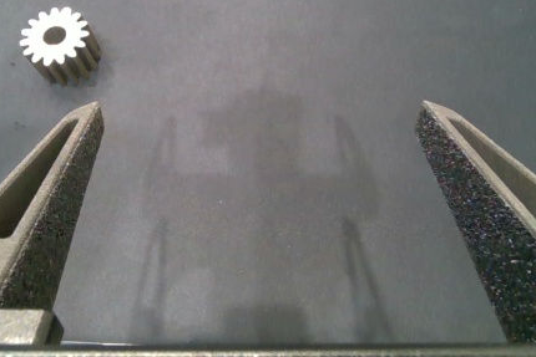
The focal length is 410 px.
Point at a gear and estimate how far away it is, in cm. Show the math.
Pixel: (60, 44)
Edge pixels: (39, 18), (88, 77)
Size in the image = sqrt((88 - 39)**2 + (77 - 18)**2) = 77 px
Real size ~ 4.5 cm
Depth = focal length * real size / size in the image = 410 * 4.5 / 77 = 24.0 cm
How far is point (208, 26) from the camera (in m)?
0.270
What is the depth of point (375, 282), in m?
0.206
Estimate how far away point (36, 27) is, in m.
0.243
